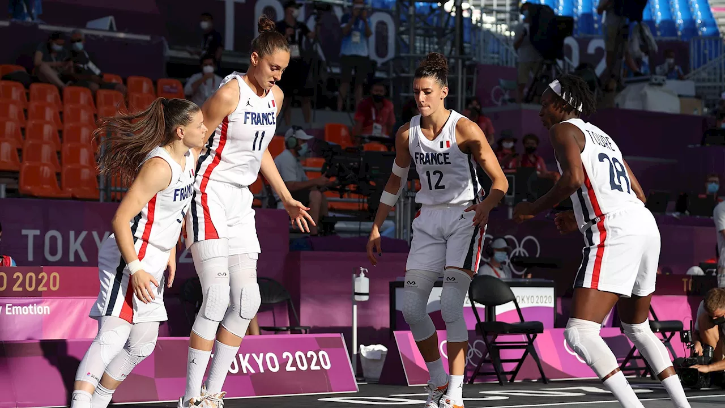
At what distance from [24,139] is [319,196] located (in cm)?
499

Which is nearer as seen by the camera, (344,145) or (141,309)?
(141,309)

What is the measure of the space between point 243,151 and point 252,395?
2503 millimetres

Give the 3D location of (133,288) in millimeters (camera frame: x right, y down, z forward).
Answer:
(-1211, 449, 5090)

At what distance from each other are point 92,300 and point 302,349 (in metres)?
2.26

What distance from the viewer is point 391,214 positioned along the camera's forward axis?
14156mm

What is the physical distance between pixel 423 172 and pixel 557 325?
5115 millimetres

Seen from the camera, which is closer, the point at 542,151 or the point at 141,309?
the point at 141,309

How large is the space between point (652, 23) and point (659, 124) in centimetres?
1103

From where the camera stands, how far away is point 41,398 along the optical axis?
22.8 feet

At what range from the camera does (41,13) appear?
17.8 m

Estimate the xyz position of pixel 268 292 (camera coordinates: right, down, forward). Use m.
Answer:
(-0.99, 0.93, 10.10)

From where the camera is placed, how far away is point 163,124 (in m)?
5.41

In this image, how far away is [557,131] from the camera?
539 centimetres

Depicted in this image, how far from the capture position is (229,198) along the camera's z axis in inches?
237

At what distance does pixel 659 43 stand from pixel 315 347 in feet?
71.2

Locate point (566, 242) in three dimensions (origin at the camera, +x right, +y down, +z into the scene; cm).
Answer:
(259, 49, 1220)

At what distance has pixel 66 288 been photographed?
908 centimetres

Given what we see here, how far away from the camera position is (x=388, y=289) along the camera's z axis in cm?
1121

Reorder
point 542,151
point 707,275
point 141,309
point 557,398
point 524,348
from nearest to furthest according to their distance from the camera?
point 141,309
point 557,398
point 524,348
point 707,275
point 542,151

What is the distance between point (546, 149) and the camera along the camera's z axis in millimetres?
18453

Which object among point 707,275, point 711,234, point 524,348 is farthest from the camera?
point 711,234

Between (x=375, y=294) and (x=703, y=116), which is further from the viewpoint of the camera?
(x=703, y=116)
